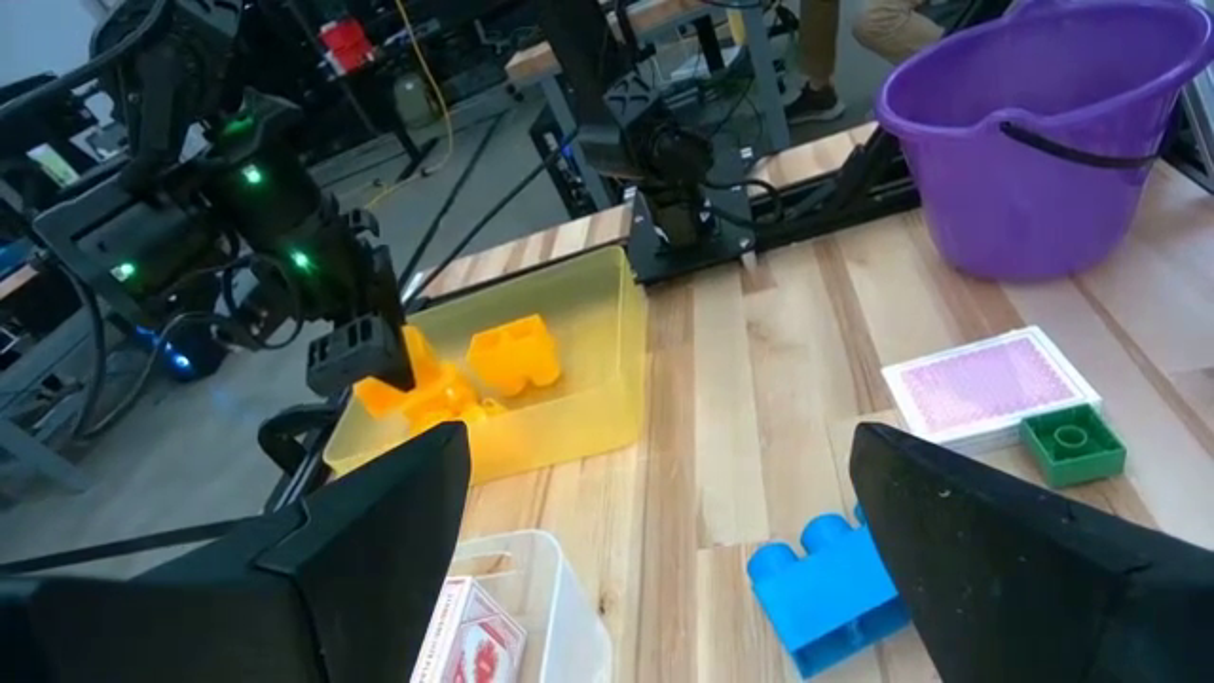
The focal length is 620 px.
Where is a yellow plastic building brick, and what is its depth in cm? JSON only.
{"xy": [513, 351], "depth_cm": 51.6}
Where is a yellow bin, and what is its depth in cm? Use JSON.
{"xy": [571, 420], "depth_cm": 43.1}
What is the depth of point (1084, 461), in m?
0.294
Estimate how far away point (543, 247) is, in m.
0.763
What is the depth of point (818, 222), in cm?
54.2
